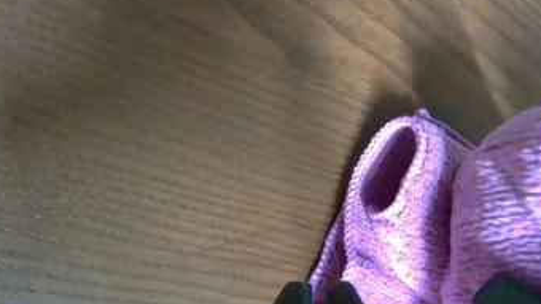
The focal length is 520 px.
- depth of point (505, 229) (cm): 15.8
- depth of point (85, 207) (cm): 16.2
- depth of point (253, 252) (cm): 19.2
